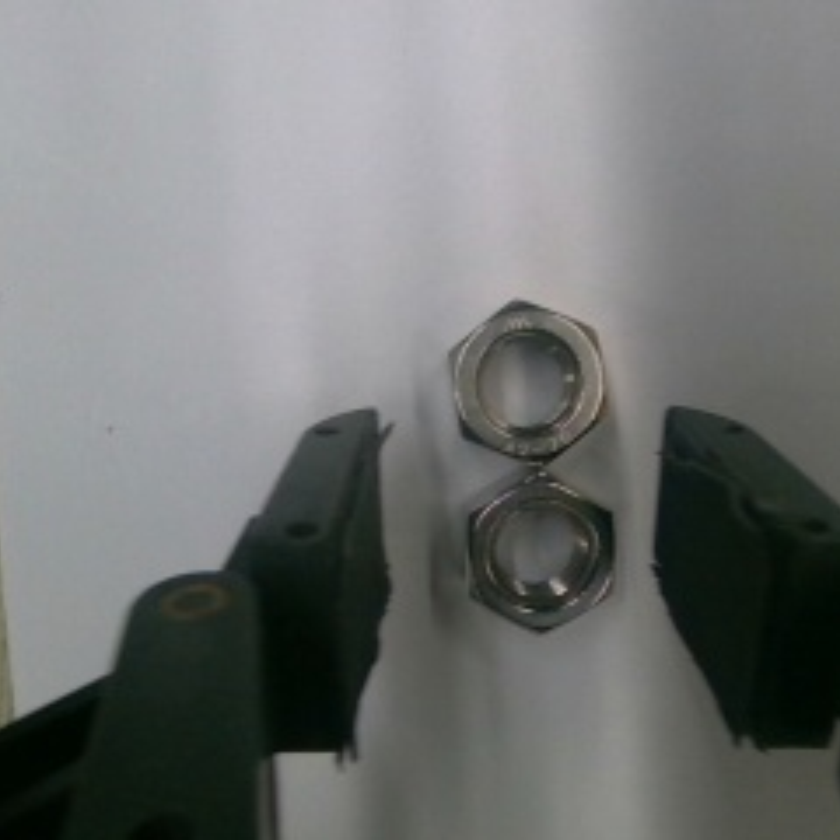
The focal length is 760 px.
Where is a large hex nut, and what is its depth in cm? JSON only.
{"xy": [523, 323], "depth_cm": 11.0}
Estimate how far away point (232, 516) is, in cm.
11.7
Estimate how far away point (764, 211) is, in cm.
11.6
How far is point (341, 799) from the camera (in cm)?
11.9
